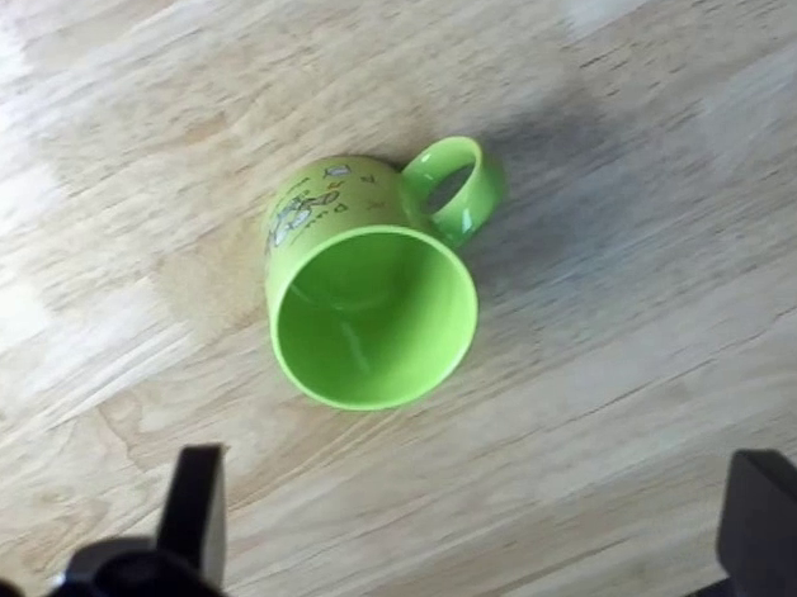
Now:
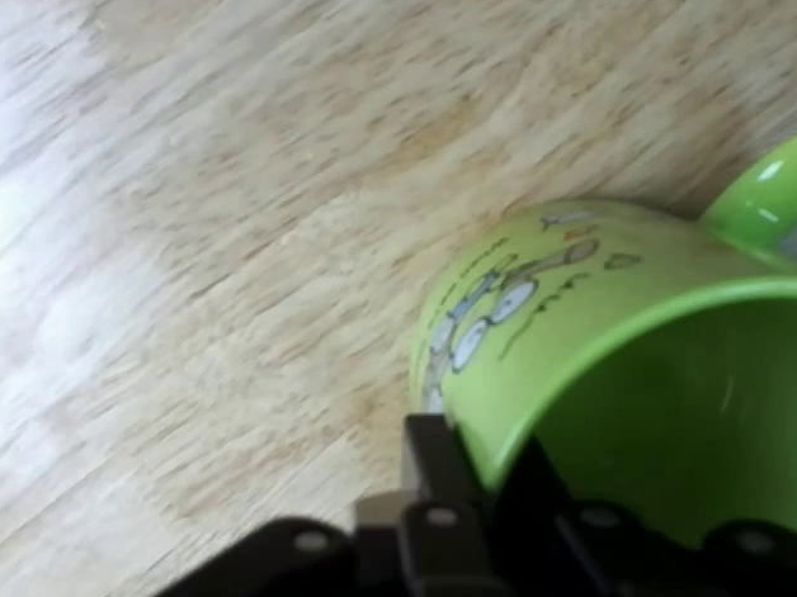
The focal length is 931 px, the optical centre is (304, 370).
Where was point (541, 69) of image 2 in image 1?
[260, 105]
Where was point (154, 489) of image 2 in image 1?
[40, 294]
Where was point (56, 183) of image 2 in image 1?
[1, 127]
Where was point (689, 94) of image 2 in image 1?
[332, 127]
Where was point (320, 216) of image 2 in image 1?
[142, 162]
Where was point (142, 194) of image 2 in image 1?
[47, 139]
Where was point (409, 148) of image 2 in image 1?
[191, 135]
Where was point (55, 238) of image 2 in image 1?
out of view
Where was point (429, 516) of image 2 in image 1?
on the gripper
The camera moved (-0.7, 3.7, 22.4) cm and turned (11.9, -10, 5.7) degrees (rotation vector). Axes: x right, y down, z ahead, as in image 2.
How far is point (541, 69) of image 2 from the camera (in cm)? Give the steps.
Same point in image 1: (260, 105)
Lens distortion: small
Corrected for the turn = (260, 105) rotated by (-11.9, 10, -5.7) degrees = (406, 302)
Parallax in y = 302 − 69 = 233 px
Pixels from centre = 302 − 370 = -68 px
Depth = (focal length × move down − pixels from centre × move ahead) ÷ parallax = (931 × 3.7 − (-68) × 22.4) ÷ 233 = (3444.7 − (-1523.2)) ÷ 233 = 4967.9 ÷ 233 = 21.3 cm
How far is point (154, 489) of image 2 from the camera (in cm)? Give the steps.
Same point in image 1: (40, 294)
Lens distortion: small
Corrected for the turn = (40, 294) rotated by (-11.9, 10, -5.7) degrees = (211, 506)
Parallax in x = 211 − 154 = 57 px
Pixels from centre = 211 − 304 = -93 px
Depth = (focal length × move right − pixels from centre × move ahead) ÷ parallax = (931 × (-0.7) − (-93) × 22.4) ÷ 57 = (-651.7 − (-2083.2)) ÷ 57 = 1431.5 ÷ 57 = 25.1 cm
